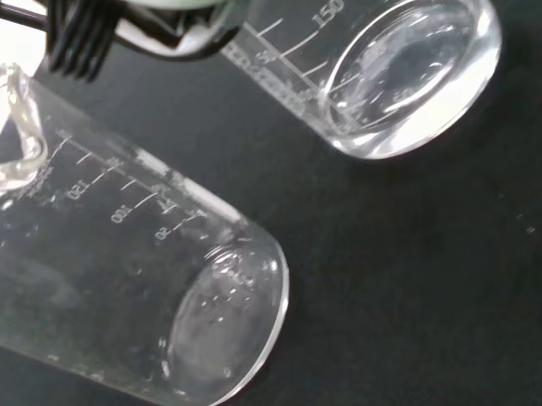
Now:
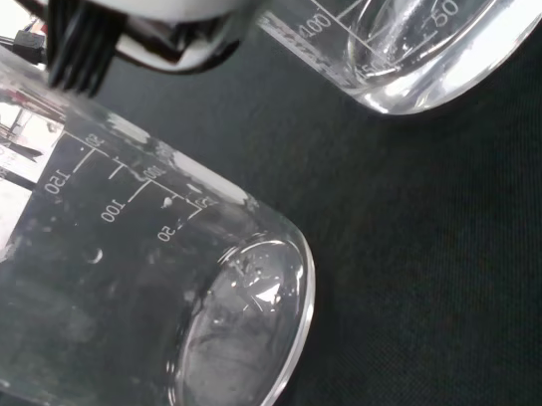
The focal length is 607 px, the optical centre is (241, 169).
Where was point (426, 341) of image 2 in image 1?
[373, 340]
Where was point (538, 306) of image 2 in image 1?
[452, 323]
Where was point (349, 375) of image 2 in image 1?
[313, 360]
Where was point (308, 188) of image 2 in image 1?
[282, 204]
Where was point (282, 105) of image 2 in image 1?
[258, 123]
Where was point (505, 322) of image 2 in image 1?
[429, 332]
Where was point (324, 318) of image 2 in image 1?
[294, 315]
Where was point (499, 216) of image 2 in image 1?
[431, 253]
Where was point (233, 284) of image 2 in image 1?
[222, 282]
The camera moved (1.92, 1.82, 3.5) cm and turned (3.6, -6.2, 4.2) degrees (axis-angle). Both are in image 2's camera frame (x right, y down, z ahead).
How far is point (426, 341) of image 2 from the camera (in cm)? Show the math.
Match in image 1: (373, 340)
Lens distortion: small
Without the rotation = (373, 340) rotated by (-3.6, 6.2, -4.2) degrees = (462, 375)
Parallax in x = 462 - 426 = 36 px
Pixels from centre = 462 - 241 = 221 px
Depth = (focal length · move right - pixels from centre · move ahead) / parallax = (607 · 1.92 - 221 · 3.5) / 36 = (1165.44 - 773.5) / 36 = 391.94 / 36 = 10.9 cm
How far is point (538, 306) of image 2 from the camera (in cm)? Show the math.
Match in image 1: (452, 323)
Lens distortion: small
Without the rotation = (452, 323) rotated by (-3.6, 6.2, -4.2) degrees = (547, 353)
Parallax in y = 353 - 306 = 47 px
Pixels from centre = 353 - 169 = 184 px
Depth = (focal length · move down - pixels from centre · move ahead) / parallax = (607 · 1.82 - 184 · 3.5) / 47 = (1104.74 - 644) / 47 = 460.74 / 47 = 9.8 cm
